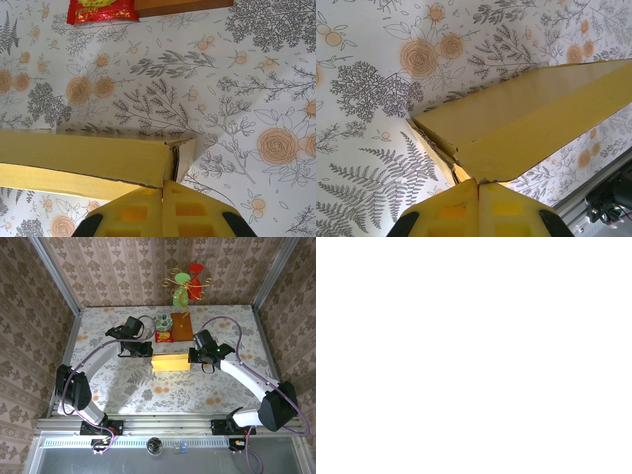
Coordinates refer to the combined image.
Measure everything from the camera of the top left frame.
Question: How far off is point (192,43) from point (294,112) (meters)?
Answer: Somewhere around 0.139 m.

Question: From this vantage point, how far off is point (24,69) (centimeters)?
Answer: I'd estimate 30.2 cm.

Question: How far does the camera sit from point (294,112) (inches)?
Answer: About 8.0 in.

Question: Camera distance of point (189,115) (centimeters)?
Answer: 23.2 cm.

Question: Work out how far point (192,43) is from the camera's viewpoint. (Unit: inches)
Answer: Depth: 9.3 in.

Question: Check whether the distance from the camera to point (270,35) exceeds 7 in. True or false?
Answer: True.

